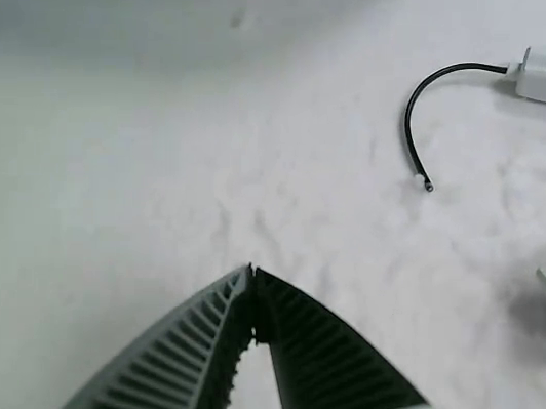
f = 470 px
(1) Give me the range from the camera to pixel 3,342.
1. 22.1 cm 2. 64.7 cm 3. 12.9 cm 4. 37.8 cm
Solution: 1.
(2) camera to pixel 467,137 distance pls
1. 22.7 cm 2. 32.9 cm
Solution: 1.
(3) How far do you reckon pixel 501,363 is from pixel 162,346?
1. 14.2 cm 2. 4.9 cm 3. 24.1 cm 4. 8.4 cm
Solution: 1.
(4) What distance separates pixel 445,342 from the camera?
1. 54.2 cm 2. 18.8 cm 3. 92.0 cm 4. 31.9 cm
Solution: 2.
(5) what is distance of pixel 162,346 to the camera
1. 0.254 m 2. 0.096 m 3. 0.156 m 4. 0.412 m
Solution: 2.
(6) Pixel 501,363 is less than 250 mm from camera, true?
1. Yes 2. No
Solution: 1.
